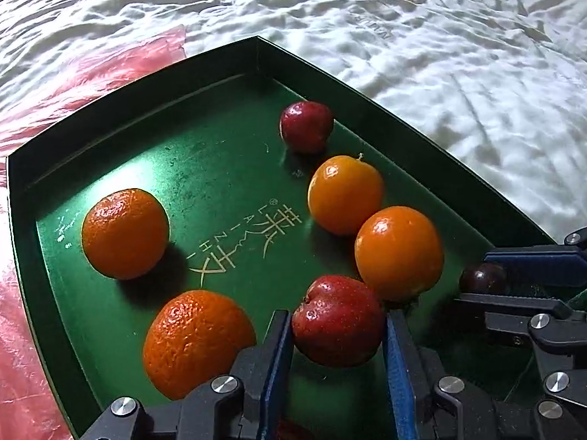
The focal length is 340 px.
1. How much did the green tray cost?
The photo can't tell me what the tray cost.
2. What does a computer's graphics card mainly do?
It renders images for the display.
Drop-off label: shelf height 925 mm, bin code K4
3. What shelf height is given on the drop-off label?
925 mm
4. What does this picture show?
Robot grippers reach over a green tray of red and orange fruit, with one gripper holding a red fruit.
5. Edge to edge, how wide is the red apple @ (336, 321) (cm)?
3.1
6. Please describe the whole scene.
A dark green tray with gold lettering holds several orange and red fruits, and it sits on rumpled white material with some pink plastic at the left. A gripper at the bottom has a red fruit between its jaws. Another gripper comes in from the right and is closed around a small dark round object.
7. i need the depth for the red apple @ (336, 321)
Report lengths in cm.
10.4
